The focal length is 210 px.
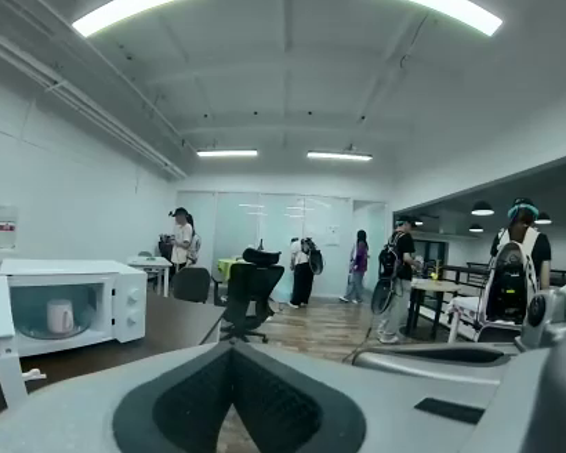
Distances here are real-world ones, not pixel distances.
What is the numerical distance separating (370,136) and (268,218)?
2.862m

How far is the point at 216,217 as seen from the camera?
478.8 cm

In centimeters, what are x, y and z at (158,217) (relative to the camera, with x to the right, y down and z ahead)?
(-281.1, -24.0, 418.1)

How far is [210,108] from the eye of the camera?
3.606 metres

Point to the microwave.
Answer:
(69, 299)

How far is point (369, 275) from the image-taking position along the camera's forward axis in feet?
16.717

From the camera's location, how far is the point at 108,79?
1948 millimetres

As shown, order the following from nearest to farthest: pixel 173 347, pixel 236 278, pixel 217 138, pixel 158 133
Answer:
pixel 173 347 < pixel 236 278 < pixel 158 133 < pixel 217 138

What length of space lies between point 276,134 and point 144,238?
3669 millimetres

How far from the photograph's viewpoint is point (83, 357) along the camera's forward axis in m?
0.357

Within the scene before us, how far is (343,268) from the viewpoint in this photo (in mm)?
4885

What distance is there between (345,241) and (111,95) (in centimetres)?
534.8

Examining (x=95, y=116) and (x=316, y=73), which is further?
(x=316, y=73)

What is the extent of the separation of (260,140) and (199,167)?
1.646m

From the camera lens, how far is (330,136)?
15.111 feet

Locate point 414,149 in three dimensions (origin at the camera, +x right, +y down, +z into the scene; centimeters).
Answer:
(288.5, -163.5, 427.3)

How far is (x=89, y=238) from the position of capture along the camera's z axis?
2.235 m

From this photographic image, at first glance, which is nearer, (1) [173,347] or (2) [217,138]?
(1) [173,347]
